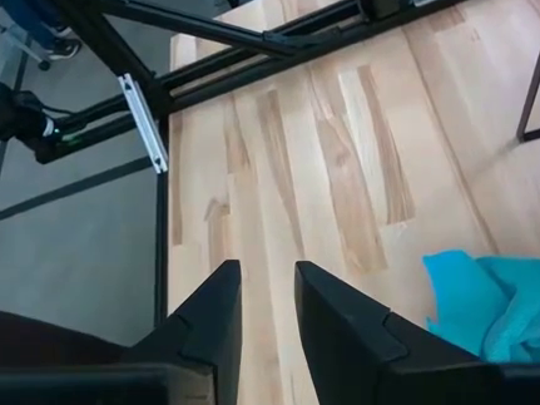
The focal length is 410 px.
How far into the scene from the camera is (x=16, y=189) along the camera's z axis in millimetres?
2062

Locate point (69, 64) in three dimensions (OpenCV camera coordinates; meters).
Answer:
(-1.233, -0.848, 2.417)

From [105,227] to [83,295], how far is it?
298mm

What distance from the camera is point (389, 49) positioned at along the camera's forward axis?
1.859 feet

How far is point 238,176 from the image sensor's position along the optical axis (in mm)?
564

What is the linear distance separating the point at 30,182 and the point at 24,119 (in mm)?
1645

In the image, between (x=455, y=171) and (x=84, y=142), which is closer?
(x=455, y=171)

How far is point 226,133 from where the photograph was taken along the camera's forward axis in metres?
0.606

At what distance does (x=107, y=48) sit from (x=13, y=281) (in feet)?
5.478

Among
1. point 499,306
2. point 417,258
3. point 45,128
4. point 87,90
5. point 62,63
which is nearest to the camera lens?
point 499,306

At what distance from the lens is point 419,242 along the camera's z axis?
1.451 ft

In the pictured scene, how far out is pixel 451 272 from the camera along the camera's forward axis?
391 mm

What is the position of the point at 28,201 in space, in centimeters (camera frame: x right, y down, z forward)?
(-123.6, -0.7, 198.6)

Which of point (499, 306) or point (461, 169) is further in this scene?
point (461, 169)

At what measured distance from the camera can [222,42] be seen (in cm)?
55.8

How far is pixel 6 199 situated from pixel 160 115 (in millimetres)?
1855

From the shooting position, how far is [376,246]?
456mm

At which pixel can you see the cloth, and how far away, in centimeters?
(523, 312), 32.2 centimeters
